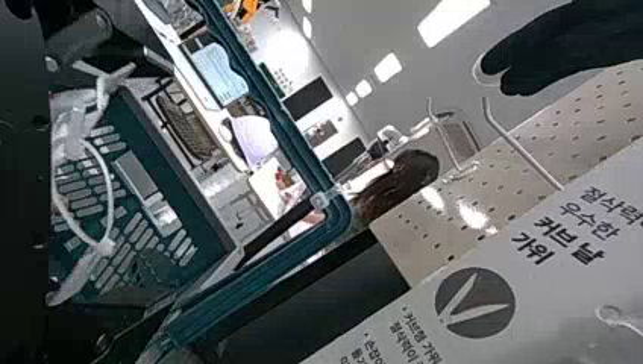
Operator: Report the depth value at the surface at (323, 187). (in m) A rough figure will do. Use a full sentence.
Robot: The distance from the camera to the surface at (323, 187) is 0.17 metres.
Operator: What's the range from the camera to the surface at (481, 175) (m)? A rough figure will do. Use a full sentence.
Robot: Relative to the camera, the surface at (481, 175) sits at a depth of 0.36 metres.
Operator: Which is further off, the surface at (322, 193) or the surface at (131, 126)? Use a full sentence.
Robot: Measured from the camera, the farther of the surface at (322, 193) and the surface at (131, 126) is the surface at (131, 126).
